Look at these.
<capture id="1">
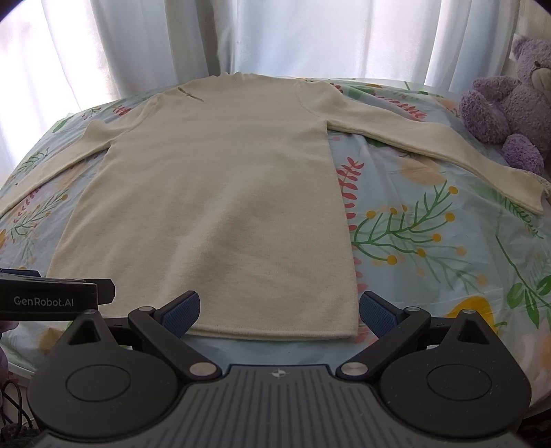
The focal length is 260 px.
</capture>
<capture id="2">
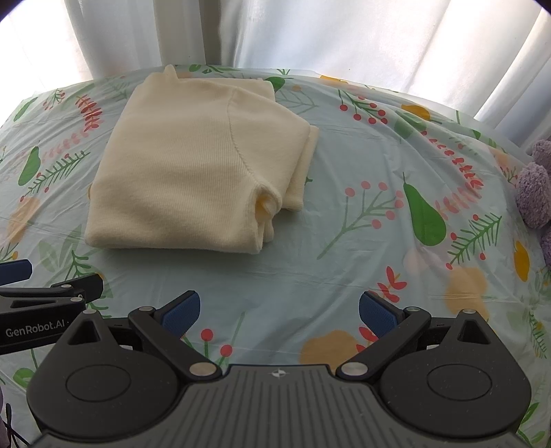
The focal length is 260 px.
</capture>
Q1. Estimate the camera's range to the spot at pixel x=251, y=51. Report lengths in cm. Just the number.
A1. 37.7

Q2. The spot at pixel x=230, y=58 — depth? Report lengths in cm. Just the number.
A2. 38.8

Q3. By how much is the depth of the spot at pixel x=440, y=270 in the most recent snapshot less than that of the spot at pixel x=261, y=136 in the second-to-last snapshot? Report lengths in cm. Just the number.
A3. 11.9

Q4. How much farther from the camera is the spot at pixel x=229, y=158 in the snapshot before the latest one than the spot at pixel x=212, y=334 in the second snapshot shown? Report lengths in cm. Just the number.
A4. 13.6

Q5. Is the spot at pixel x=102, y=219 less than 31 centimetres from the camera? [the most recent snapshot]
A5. yep

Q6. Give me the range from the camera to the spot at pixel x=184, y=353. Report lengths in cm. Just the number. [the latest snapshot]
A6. 6.2

